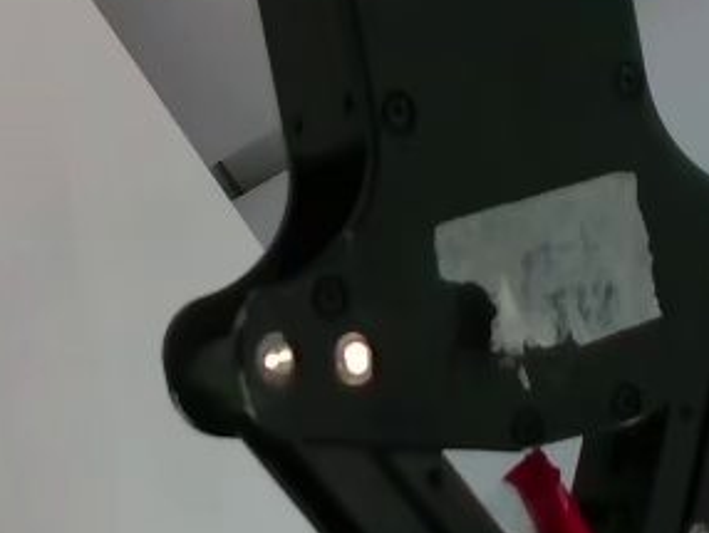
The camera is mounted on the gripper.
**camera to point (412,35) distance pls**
I'd say 20.5 centimetres.

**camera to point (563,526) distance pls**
I'd say 21.5 centimetres.

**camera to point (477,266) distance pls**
I'd say 20.5 centimetres.

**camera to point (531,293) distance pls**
I'd say 20.8 centimetres.

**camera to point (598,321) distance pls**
I'd say 21.2 centimetres.

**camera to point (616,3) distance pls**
I'd say 21.8 centimetres.

